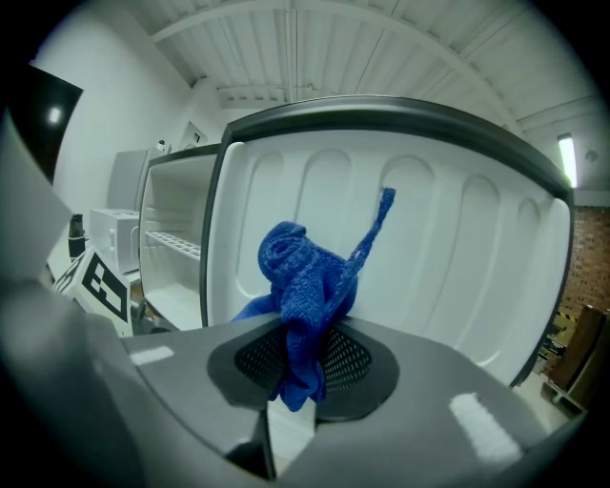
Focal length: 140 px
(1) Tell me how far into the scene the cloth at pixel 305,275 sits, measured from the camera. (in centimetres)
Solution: roughly 8.5 cm
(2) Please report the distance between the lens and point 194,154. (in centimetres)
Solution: roughly 21.7 cm
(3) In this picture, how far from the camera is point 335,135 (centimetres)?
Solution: roughly 10.1 cm
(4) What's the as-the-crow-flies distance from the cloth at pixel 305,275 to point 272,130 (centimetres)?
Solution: roughly 13.5 cm
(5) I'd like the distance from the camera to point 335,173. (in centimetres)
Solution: roughly 10.5 cm
